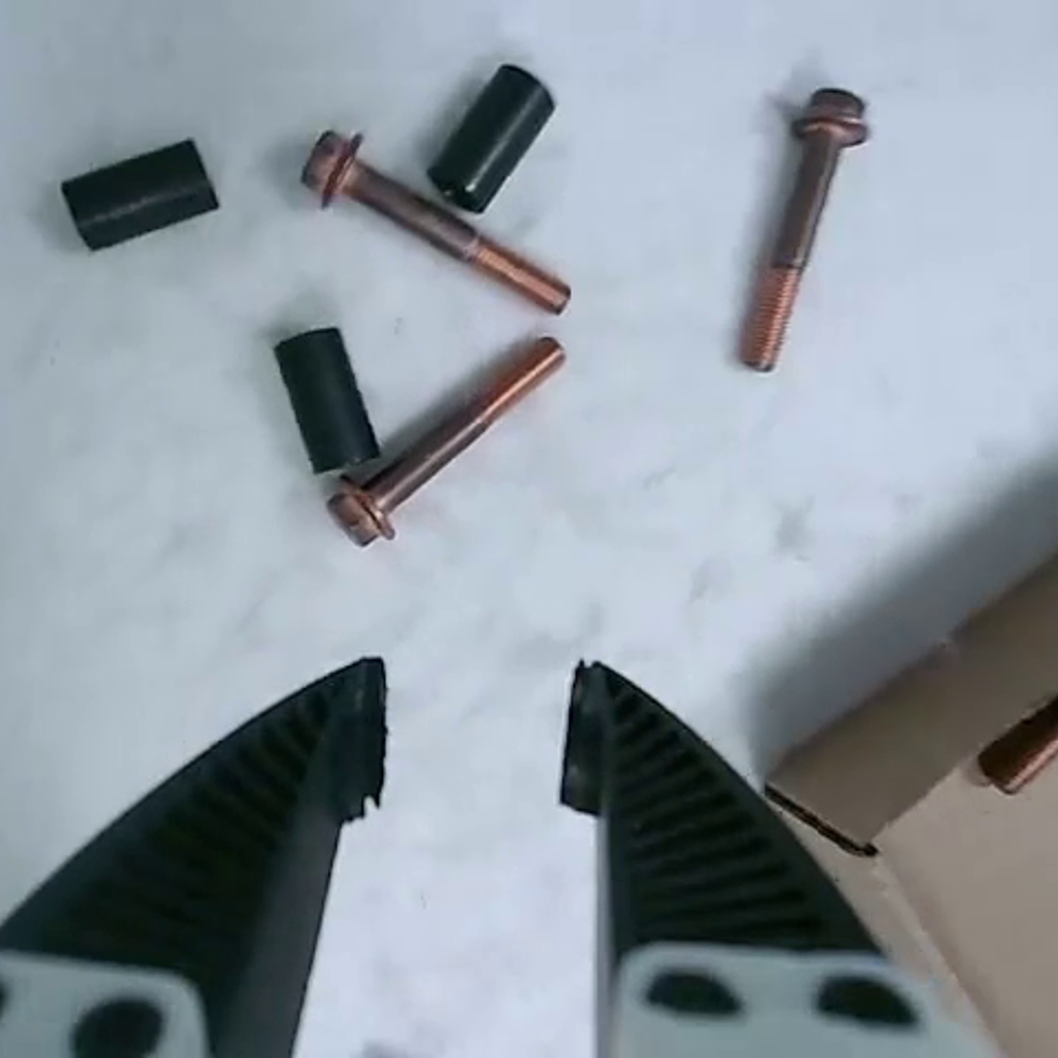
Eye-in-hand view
gripper aperture needed for the sleeve? I need it in centimeters. Number only.
=> 1.6
depth of the sleeve
I need it in centimeters. Number only.
=> 24.0
What's the distance to the bolt from the camera position? I need it in centimeters. Number only.
=> 24.8
